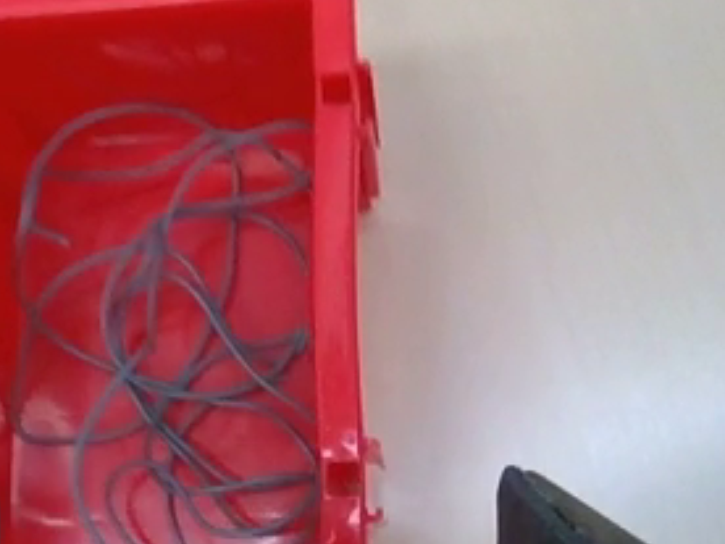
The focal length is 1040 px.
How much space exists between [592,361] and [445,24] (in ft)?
0.369

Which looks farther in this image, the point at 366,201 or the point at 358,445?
the point at 366,201

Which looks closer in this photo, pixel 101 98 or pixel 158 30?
pixel 158 30

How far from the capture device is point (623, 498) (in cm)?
28.8

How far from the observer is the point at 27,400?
0.298m

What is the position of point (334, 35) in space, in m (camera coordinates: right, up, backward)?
(-0.007, 0.053, -0.243)

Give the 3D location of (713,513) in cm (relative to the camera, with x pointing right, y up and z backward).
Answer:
(9.5, -6.6, -28.6)

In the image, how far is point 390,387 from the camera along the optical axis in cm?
29.9

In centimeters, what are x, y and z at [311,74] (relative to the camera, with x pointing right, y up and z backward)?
(-1.4, 5.1, -27.9)

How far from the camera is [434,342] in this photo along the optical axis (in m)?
0.302

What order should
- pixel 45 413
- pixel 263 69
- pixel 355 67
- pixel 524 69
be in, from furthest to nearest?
pixel 524 69
pixel 45 413
pixel 263 69
pixel 355 67

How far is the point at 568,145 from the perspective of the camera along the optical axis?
1.037ft

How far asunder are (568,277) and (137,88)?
13.2 cm

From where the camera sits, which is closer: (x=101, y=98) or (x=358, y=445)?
(x=358, y=445)

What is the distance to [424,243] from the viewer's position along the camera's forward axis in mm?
310

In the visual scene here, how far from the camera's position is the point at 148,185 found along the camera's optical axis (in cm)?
30.7

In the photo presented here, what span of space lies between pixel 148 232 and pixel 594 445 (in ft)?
0.464

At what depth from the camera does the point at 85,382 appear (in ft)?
0.980

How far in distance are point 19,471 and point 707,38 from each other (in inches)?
9.47

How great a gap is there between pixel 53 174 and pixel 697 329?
0.190 m

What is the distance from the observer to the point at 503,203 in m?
0.312

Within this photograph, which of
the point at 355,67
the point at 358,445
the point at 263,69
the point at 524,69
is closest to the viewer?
the point at 358,445

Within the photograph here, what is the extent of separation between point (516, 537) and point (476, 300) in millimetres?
167
